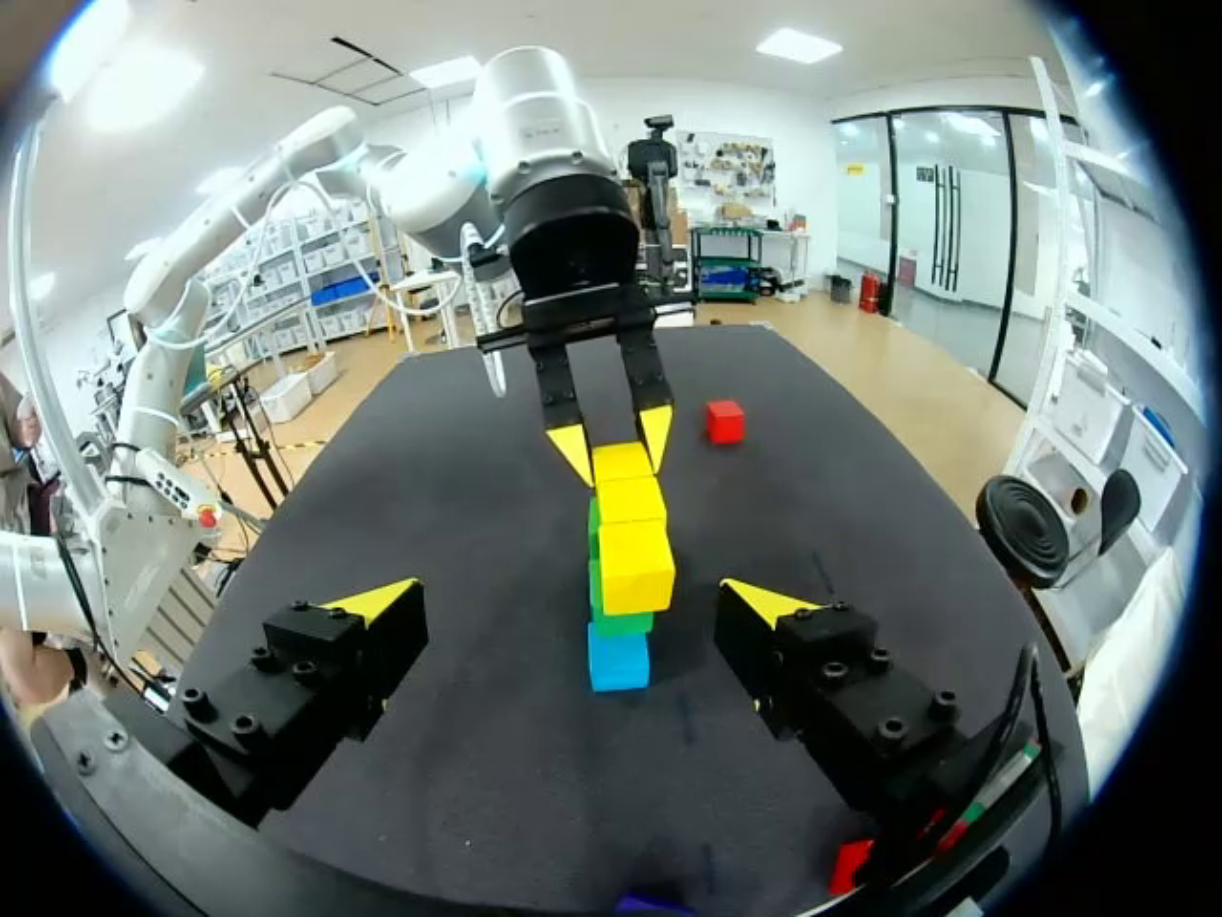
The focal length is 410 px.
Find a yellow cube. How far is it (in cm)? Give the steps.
Location: (634, 549)
Endpoints: (600, 569), (672, 566)
Size in the image = sqrt((672 - 600)**2 + (569 - 566)**2) = 72 px
Physical size ~ 2.9 cm
Distance = focal length * physical size / size in the image = 410 * 2.9 / 72 = 16.5 cm
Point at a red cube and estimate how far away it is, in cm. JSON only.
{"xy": [722, 419], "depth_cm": 36.8}
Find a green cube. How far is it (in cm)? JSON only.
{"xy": [608, 625], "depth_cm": 18.6}
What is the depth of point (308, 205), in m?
3.032
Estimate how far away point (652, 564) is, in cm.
15.8
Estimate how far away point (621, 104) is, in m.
3.001
